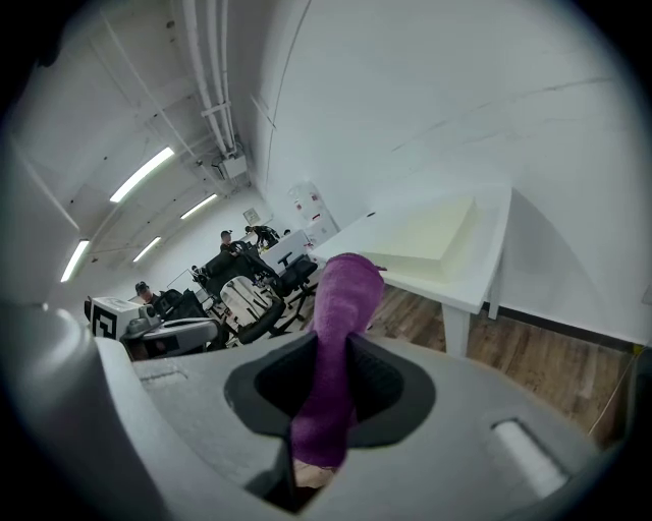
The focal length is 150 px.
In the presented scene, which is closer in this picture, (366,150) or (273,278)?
(366,150)

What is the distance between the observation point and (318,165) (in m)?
1.370

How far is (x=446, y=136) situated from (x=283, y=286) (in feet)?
6.139

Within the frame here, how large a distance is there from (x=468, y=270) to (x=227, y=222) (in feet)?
18.665

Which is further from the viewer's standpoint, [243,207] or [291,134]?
[243,207]

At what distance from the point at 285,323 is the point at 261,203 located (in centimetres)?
454.9

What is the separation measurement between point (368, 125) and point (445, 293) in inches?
37.46

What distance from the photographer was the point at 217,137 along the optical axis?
174.7cm

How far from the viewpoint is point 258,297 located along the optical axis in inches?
53.65

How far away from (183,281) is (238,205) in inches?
124.34

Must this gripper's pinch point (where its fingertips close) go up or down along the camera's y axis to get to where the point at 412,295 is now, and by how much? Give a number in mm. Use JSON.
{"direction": "down", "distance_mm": 281}

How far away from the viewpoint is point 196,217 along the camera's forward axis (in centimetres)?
401.7

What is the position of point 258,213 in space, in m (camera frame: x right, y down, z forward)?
(-2.395, -1.548, 4.967)

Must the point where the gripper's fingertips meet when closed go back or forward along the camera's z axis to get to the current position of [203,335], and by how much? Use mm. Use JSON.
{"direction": "forward", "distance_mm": 53}

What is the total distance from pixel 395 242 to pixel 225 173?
4320 mm

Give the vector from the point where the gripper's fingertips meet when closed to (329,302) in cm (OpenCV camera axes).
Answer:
(0.8, -1.9, 0.6)

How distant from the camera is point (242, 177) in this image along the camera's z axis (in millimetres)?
4335

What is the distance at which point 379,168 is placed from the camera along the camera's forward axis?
86.0 cm

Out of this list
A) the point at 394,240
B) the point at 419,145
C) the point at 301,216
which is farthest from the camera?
the point at 301,216

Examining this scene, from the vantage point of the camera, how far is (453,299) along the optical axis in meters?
0.229

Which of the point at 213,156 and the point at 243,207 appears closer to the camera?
the point at 213,156

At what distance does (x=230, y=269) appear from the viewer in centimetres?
153.3

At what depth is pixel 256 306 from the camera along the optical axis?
1.319 meters

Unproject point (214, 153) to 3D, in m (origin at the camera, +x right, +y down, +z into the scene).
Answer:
(-2.541, -2.358, 2.609)

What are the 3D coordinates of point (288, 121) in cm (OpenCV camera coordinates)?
(-39.6, -139.6, 125.0)

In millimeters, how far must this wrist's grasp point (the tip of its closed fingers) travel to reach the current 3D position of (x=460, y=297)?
267

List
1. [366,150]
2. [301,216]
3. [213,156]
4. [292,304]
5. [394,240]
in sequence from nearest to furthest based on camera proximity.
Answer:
[394,240] → [366,150] → [301,216] → [292,304] → [213,156]
